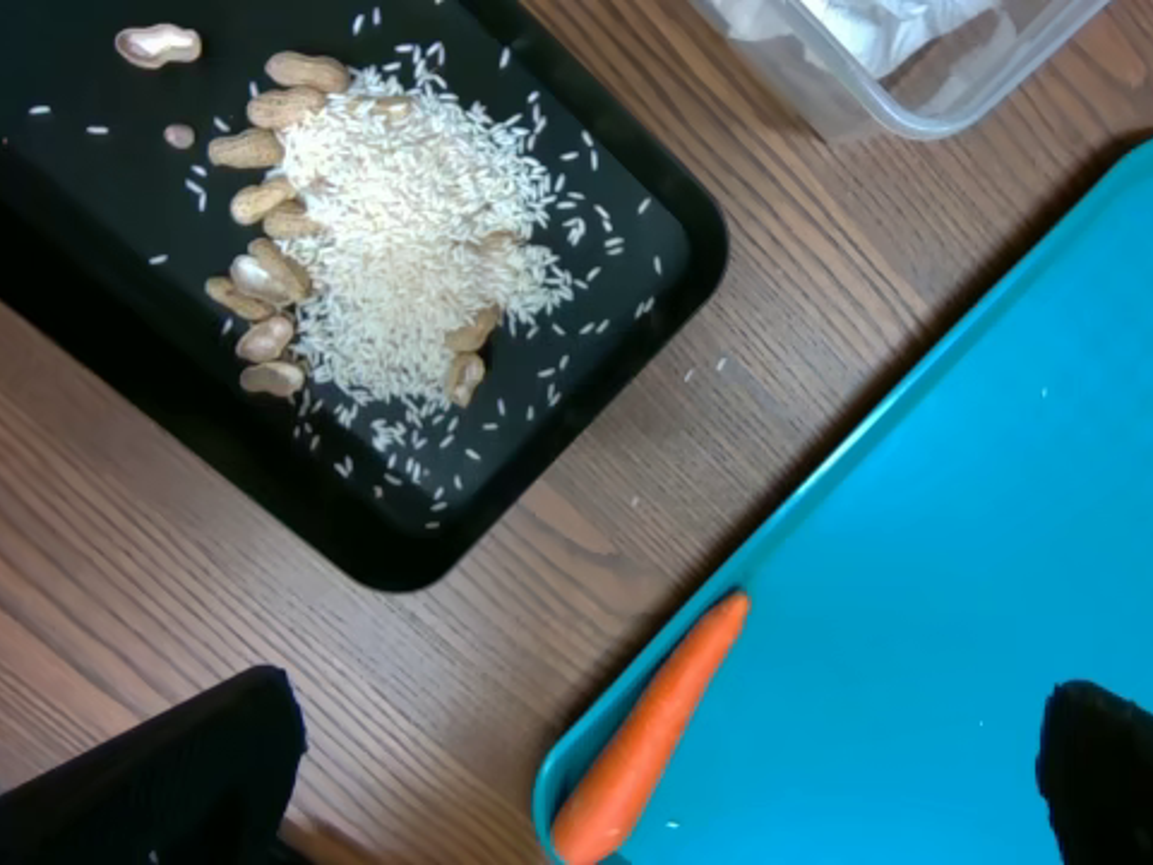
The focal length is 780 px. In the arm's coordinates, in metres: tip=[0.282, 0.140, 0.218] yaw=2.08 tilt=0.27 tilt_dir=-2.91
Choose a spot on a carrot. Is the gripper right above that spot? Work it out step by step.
Carrot: pixel (592, 825)
Where the gripper would land: (627, 408)
Gap right in the image ≈ -0.015 m
Gap up in the image ≈ -0.170 m
Image right, in the arm's axes = (cos(yaw), sin(yaw)) = (cos(2.08), sin(2.08)) = (-0.487, 0.873)
Image up, in the arm's axes = (-sin(yaw), cos(yaw)) = (-0.873, -0.487)
Move = gap right × image right + gap up × image up = -0.015 × (-0.487, 0.873) + (-0.170) × (-0.873, -0.487) = (0.156, 0.070) m
Target = tip + move = (0.282, 0.140) + (0.156, 0.070) = (0.438, 0.210) m
Length of the move = √(0.156² + 0.070²) = 0.171 m
Lined up (within 0.02 m)? 0.171 ≥ 0.02, so no
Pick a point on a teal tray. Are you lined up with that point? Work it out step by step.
Teal tray: pixel (1120, 508)
Where the gripper would land: (627, 408)
Gap right in the image ≈ 0.214 m
Gap up in the image ≈ -0.043 m
Image right, in the arm's axes = (cos(yaw), sin(yaw)) = (cos(2.08), sin(2.08)) = (-0.487, 0.873)
Image up, in the arm's axes = (-sin(yaw), cos(yaw)) = (-0.873, -0.487)
Move = gap right × image right + gap up × image up = 0.214 × (-0.487, 0.873) + (-0.043) × (-0.873, -0.487) = (-0.067, 0.208) m
Target = tip + move = (0.282, 0.140) + (-0.067, 0.208) = (0.215, 0.348) m
Length of the move = √((-0.067)² + 0.208²) = 0.219 m
Lined up (within 0.02 m)? 0.219 ≥ 0.02, so no
